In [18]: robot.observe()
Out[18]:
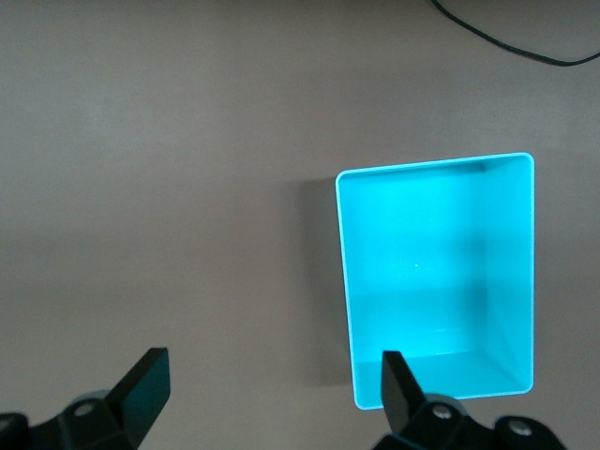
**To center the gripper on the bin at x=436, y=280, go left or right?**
Easy: right.

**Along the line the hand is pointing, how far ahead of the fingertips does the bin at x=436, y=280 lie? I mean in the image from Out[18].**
The bin at x=436, y=280: 37.6 cm.

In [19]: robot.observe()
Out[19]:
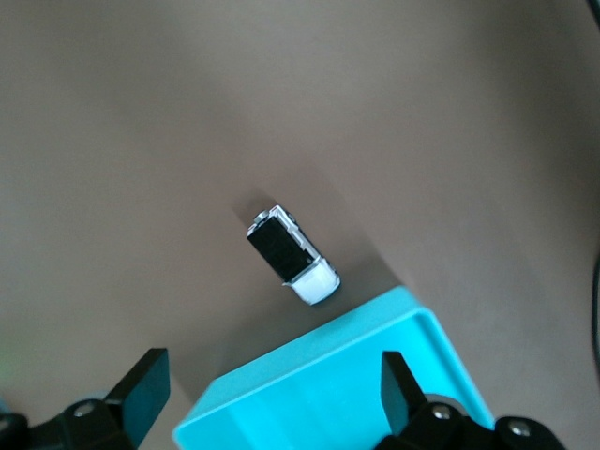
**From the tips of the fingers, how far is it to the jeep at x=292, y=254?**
Looks like 20.7 cm.

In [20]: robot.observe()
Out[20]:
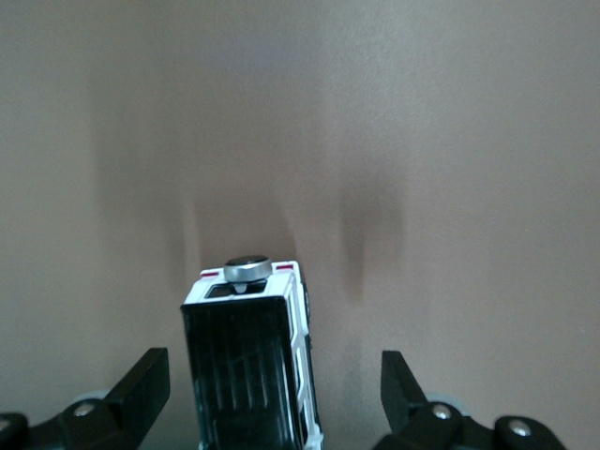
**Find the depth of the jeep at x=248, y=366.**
13.6 cm or so.

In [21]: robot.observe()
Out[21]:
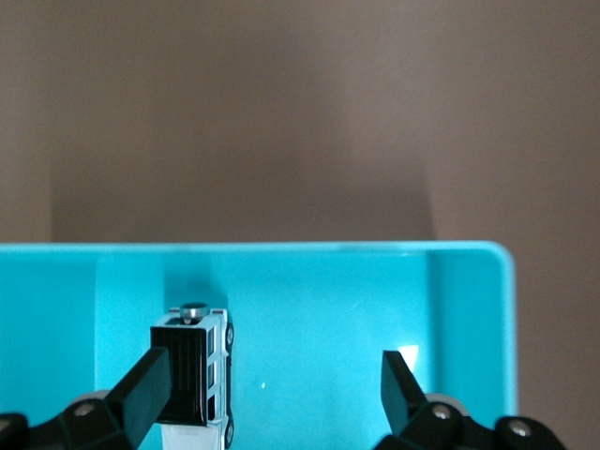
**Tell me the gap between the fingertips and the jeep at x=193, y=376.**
It measures 10.2 cm.

